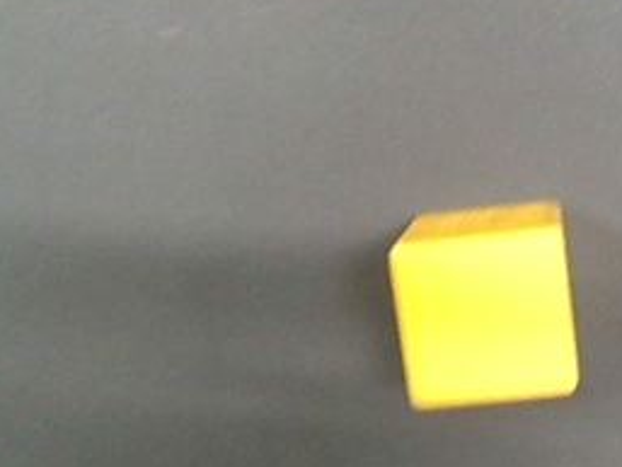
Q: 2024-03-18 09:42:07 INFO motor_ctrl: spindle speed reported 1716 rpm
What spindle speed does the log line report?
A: The log line reports a spindle speed of 1716 rpm.
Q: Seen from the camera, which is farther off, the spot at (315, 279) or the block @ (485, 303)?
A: the spot at (315, 279)
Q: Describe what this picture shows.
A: A single yellow block sits on a plain dark grey surface.
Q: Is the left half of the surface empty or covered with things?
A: Empty
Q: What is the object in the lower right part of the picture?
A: A yellow block
